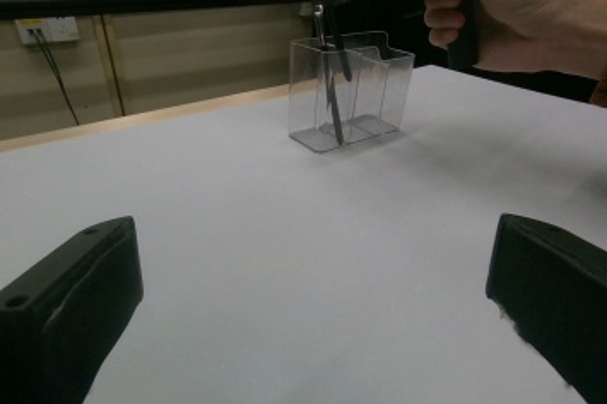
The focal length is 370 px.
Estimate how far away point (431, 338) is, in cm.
20.4
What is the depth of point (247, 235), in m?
0.274
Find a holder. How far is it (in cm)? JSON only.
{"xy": [359, 95], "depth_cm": 37.1}
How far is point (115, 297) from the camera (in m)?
0.080
